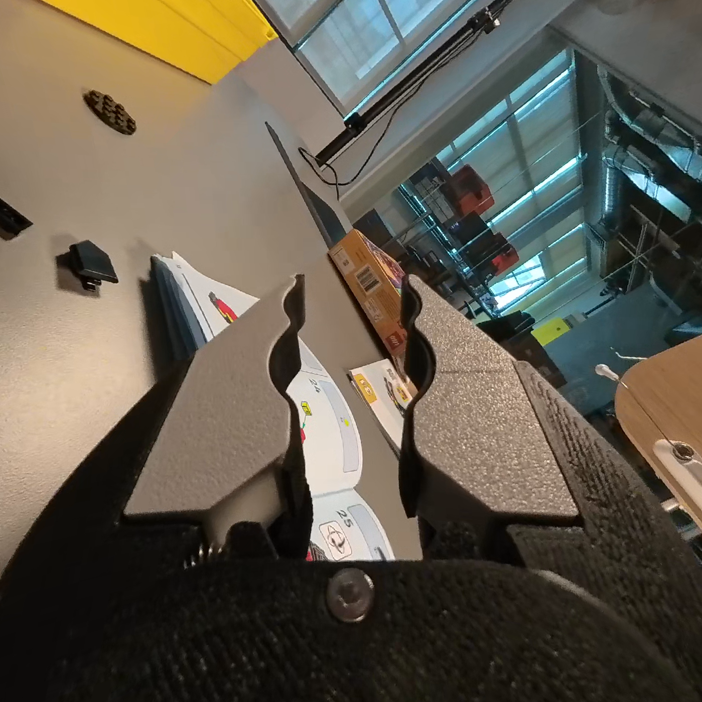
Comparing how far point (504, 417) and point (425, 191) are from the camera, the nearer is point (504, 417).
Measured from the camera, the closer of point (673, 249) and point (647, 24) is point (647, 24).
The vector from point (647, 24) to point (469, 134) has a length of 5.6 ft.
